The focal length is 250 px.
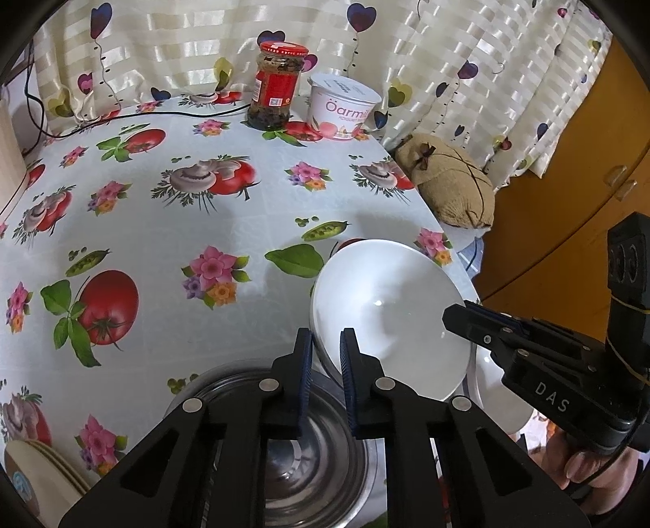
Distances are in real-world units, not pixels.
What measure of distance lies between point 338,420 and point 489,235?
952 millimetres

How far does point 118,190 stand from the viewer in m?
0.200

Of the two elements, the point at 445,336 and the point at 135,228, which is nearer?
the point at 445,336

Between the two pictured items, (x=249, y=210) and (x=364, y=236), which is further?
(x=364, y=236)

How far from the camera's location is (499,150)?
22.66 inches

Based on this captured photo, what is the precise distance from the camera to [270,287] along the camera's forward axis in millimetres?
201

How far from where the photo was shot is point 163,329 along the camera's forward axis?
0.517ft

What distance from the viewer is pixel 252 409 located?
0.066 meters

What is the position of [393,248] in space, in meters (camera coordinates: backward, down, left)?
(-0.166, -0.016, -0.048)

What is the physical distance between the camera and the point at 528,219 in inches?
25.08

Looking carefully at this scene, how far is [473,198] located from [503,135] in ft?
1.116

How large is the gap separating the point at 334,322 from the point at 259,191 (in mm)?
171

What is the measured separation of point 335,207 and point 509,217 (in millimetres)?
807

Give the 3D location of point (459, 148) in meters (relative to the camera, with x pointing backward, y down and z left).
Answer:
(-0.578, -0.359, -0.392)

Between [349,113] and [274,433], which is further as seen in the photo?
[349,113]

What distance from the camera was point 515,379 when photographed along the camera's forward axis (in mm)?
82

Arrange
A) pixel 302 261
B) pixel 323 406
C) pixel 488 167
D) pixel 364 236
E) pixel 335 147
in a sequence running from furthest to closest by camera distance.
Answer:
pixel 488 167 → pixel 335 147 → pixel 364 236 → pixel 302 261 → pixel 323 406

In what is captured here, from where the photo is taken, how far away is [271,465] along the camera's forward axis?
133mm

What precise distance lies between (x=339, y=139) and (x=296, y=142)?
0.249ft

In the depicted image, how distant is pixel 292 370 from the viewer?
8.8cm

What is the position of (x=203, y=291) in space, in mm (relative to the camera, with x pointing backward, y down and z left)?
(-182, 15, 95)

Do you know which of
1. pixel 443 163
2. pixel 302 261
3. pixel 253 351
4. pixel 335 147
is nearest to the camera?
pixel 253 351

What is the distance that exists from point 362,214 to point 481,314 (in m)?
0.180
